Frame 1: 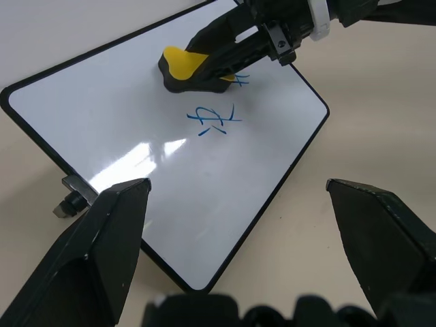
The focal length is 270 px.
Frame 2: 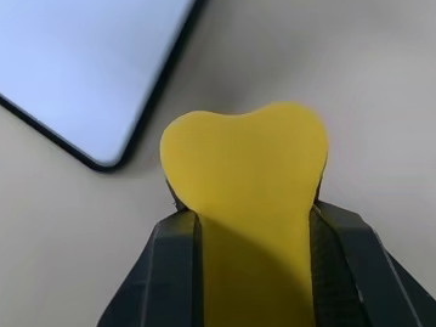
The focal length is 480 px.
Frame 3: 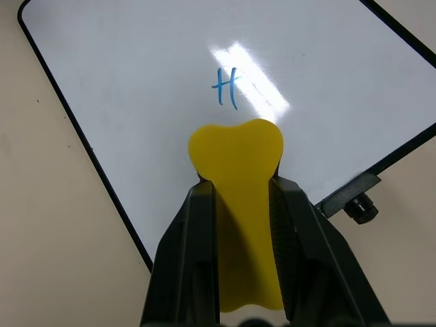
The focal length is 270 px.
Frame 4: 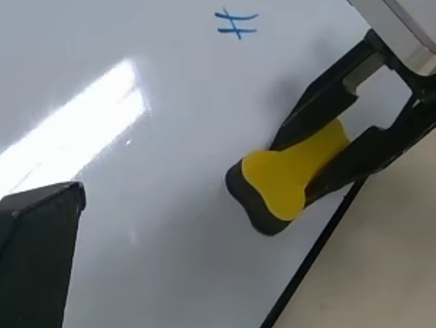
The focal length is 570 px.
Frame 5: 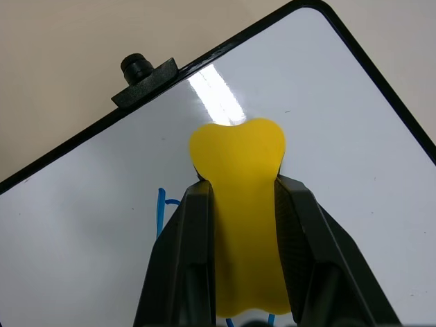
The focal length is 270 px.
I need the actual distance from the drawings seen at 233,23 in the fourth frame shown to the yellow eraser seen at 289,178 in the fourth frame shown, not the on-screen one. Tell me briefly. The distance is about 100 millimeters.
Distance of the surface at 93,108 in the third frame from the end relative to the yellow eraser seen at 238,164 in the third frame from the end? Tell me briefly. About 138 millimeters, straight-line.
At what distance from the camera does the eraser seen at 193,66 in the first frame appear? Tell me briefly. 231 millimeters from the camera.
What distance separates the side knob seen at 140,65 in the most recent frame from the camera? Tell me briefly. Approximately 106 millimeters.
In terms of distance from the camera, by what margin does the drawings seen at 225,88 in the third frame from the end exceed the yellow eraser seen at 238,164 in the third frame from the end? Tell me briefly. 59 millimeters more distance.
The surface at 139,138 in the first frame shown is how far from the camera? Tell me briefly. The depth is 186 millimeters.
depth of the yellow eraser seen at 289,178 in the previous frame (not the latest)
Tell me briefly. It's roughly 257 millimeters from the lens.
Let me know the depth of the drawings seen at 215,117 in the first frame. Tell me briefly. Somewhere near 231 millimeters.
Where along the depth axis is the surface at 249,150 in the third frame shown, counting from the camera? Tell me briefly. 96 millimeters from the camera.
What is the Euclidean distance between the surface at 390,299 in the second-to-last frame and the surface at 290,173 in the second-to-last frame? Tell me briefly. They're about 79 millimeters apart.
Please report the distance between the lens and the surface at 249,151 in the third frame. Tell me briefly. I'd say 96 millimeters.
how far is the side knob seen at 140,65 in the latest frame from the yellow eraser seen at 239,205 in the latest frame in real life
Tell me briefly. Around 66 millimeters.
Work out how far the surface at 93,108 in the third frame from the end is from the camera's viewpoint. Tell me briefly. 189 millimeters from the camera.
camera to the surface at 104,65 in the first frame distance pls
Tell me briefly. That's 187 millimeters.
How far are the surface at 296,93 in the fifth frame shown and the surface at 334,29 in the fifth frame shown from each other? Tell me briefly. Approximately 33 millimeters.
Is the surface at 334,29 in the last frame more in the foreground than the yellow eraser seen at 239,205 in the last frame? nope
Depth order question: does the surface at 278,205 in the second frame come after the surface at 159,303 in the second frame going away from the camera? yep
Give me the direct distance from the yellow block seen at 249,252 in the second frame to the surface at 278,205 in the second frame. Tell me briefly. 11 millimeters or so.
